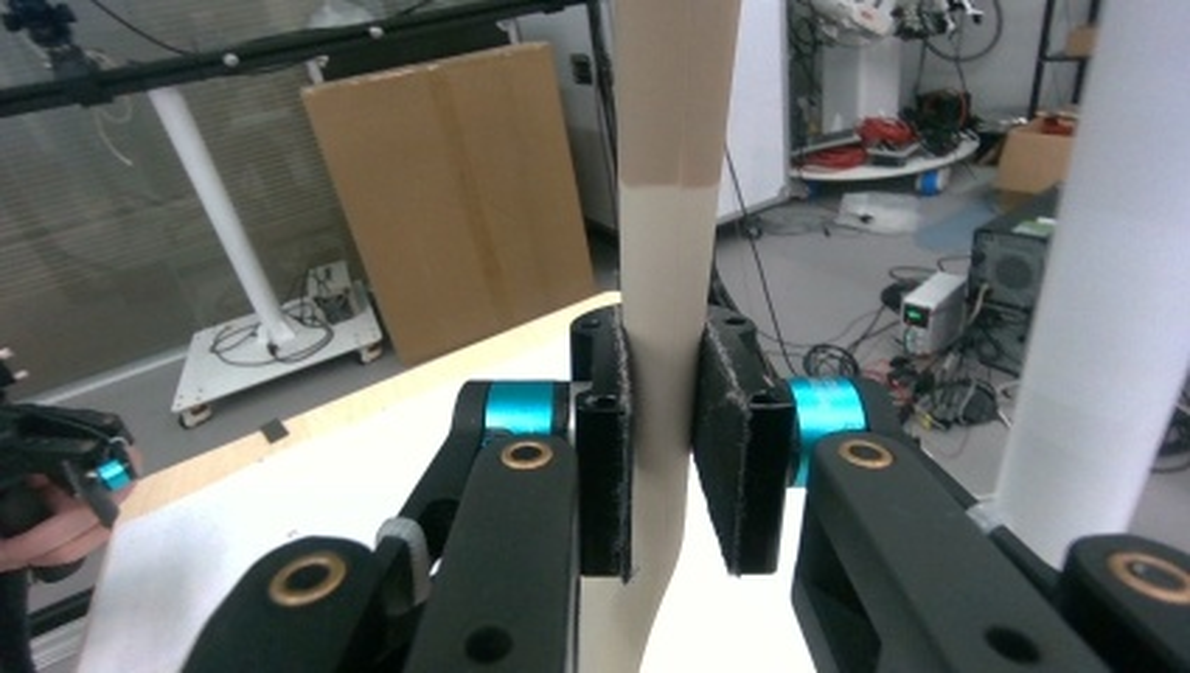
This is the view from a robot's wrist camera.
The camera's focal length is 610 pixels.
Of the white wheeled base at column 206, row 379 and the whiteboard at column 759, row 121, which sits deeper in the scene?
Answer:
whiteboard
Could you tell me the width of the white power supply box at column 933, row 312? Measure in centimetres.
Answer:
15.5
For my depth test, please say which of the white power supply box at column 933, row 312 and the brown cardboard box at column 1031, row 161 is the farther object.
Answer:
brown cardboard box
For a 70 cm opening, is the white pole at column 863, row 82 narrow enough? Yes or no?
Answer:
yes
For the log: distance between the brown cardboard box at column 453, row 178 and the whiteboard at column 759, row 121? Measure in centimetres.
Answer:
127.0
